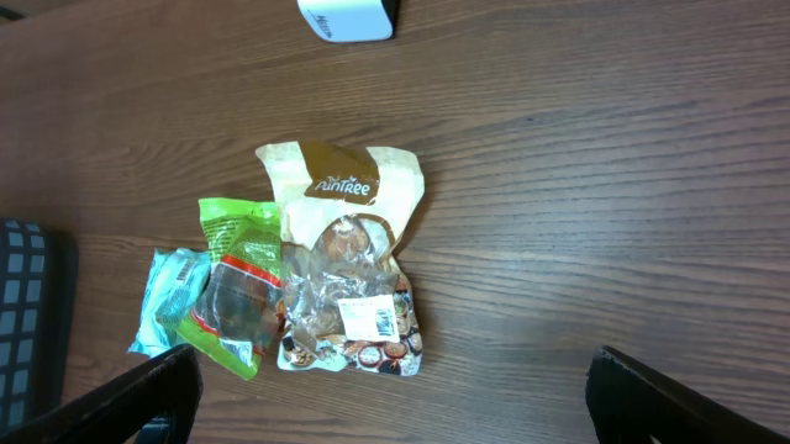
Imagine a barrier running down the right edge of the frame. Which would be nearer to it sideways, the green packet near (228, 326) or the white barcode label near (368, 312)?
The white barcode label
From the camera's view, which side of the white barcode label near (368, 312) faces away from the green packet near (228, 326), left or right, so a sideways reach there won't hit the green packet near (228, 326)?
Right
